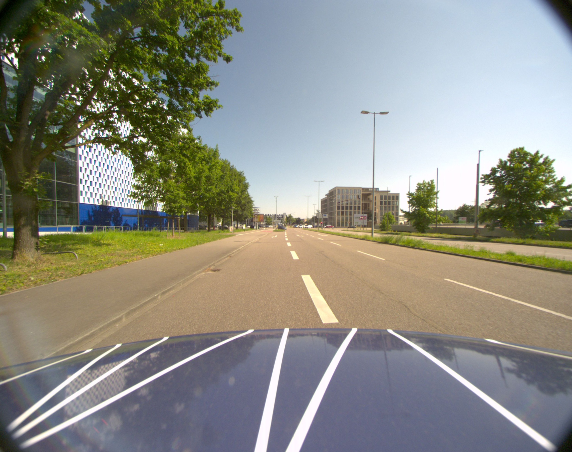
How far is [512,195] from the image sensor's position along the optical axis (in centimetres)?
2221

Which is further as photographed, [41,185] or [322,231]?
[322,231]

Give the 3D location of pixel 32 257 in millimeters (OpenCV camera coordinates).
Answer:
(-8654, 992, 6821)

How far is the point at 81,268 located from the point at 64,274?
3.75ft

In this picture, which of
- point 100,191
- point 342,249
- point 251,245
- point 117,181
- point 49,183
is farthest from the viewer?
point 117,181

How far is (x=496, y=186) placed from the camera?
961 inches

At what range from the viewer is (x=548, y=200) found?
70.0 ft

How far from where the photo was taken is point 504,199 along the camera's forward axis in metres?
22.6

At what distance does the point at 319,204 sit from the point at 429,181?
22.2m

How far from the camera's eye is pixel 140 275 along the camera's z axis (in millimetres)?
6423

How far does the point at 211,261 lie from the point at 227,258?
52.3 inches

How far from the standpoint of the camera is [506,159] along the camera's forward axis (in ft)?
79.6

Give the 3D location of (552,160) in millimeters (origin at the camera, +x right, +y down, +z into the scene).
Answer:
(28527, -7309, 21585)

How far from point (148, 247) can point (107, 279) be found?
6933 millimetres

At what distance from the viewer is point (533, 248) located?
1531 centimetres

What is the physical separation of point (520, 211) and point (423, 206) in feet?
51.7

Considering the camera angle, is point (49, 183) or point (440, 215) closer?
point (49, 183)

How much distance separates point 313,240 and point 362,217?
62495 mm

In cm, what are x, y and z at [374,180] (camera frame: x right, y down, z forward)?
(826, -447, 1897)

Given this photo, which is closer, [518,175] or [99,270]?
[99,270]

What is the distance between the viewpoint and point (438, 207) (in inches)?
1350

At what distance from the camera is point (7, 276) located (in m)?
5.79

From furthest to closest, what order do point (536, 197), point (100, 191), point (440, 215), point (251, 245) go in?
point (440, 215) > point (100, 191) > point (536, 197) > point (251, 245)
